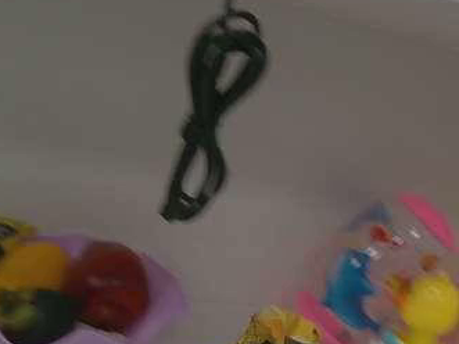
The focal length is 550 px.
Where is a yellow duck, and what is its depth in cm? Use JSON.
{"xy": [430, 300], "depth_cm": 48.7}
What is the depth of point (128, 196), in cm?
55.4
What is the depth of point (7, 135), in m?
0.508
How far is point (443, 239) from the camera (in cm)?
53.3
